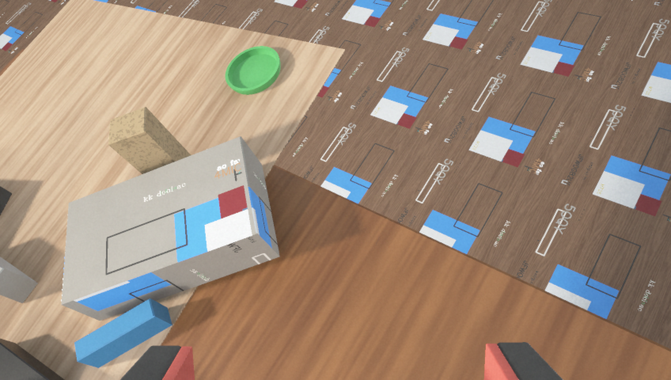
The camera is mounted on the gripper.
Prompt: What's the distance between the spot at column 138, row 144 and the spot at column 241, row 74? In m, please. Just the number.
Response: 0.128

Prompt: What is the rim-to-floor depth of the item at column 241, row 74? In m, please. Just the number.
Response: 0.006

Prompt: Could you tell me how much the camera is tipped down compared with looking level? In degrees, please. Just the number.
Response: 56

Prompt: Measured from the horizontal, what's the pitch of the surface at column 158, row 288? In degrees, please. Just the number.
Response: 90

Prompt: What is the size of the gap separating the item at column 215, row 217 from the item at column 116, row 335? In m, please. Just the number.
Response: 0.008

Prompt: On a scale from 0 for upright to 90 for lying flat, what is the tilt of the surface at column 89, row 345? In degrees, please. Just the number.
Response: 90

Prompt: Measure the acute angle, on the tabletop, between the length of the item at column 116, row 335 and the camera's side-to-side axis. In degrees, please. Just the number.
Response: 26

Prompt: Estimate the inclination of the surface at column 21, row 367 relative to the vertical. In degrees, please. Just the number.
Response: 89

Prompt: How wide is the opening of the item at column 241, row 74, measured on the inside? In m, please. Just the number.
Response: 0.045

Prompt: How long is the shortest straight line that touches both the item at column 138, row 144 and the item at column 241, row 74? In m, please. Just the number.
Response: 0.068

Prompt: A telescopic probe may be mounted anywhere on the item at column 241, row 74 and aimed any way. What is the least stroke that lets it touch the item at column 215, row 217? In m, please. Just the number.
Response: 0.073

